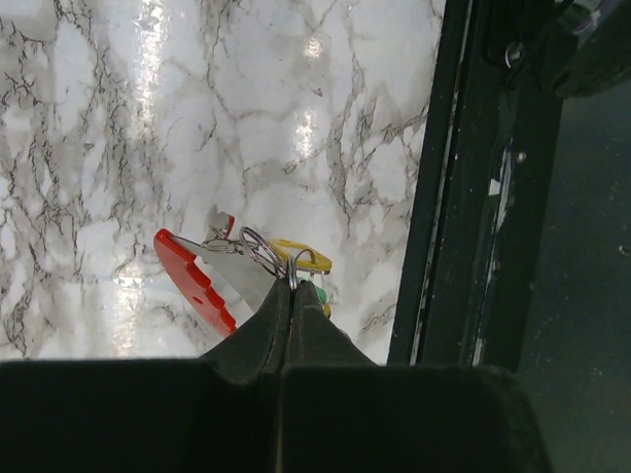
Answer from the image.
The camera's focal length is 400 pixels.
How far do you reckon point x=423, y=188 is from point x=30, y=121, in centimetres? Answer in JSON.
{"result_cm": 32.2}
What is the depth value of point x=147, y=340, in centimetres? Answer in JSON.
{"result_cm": 31.4}
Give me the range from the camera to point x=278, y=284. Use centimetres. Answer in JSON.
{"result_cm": 13.9}
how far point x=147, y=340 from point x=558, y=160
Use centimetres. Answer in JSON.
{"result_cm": 44.0}
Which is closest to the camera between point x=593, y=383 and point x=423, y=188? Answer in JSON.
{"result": "point x=423, y=188"}
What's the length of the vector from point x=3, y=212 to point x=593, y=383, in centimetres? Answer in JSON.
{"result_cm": 61.9}
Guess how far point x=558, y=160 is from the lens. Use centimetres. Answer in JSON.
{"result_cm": 43.0}
